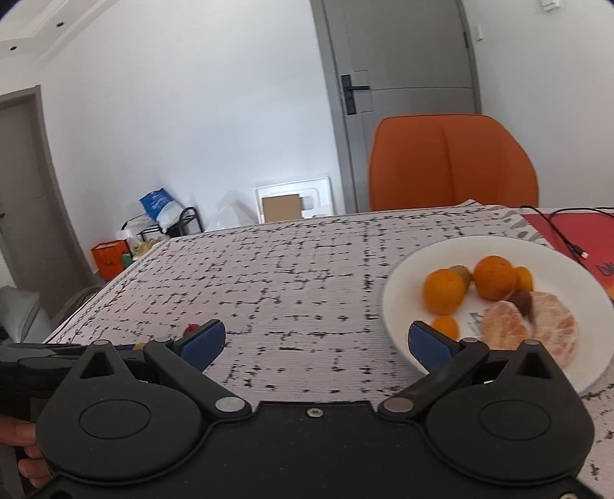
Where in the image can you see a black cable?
[556,230]

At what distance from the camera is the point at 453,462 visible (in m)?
0.037

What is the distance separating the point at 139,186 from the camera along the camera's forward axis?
186.5cm

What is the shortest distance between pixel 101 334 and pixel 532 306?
464 mm

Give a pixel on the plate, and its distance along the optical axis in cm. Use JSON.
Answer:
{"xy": [399, 291], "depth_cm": 22.9}

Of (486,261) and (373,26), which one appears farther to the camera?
(373,26)

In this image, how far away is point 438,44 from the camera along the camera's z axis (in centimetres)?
118.7

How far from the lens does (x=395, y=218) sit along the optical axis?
1.454ft

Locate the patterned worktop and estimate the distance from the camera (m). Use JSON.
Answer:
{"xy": [291, 276], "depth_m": 0.335}

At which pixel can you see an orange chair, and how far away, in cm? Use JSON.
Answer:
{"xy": [453, 161], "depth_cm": 66.5}

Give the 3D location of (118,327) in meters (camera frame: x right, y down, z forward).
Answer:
(-0.246, 0.092, 0.289)

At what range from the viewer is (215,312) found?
0.950 ft

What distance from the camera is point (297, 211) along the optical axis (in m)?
1.727

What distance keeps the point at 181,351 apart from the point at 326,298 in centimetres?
20.5

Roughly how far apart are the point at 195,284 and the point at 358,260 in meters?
0.215

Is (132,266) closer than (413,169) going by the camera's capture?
Yes

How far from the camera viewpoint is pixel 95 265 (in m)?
2.150

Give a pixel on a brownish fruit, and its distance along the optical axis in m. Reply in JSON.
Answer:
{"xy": [461, 273], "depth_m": 0.232}

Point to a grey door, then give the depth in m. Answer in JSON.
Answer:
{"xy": [406, 57], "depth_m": 1.263}

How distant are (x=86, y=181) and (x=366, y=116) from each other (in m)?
2.364

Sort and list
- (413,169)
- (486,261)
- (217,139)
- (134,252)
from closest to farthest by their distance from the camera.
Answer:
(486,261), (413,169), (217,139), (134,252)

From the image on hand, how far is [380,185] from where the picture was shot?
621mm

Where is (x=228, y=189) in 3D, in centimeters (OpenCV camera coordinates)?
(-56.6, -42.1, 179.4)
